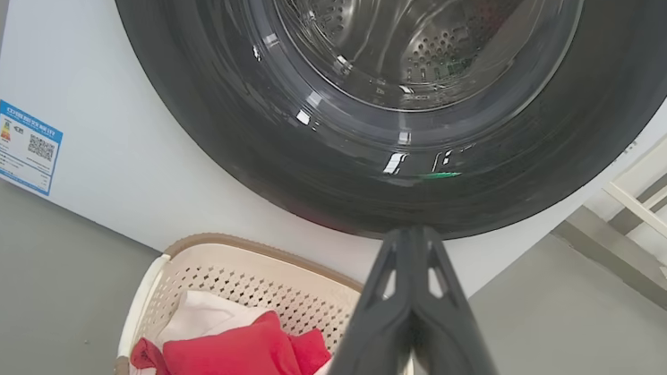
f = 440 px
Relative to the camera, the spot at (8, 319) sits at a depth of 49.3 cm.
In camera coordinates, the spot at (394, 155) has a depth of 45.5 cm.
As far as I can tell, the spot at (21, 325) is 49.4 cm from the camera.
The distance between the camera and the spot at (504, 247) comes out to 51.4 cm.
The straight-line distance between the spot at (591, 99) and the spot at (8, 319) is 60.9 cm.
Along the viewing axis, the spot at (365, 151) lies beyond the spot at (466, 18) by 6.6 cm.
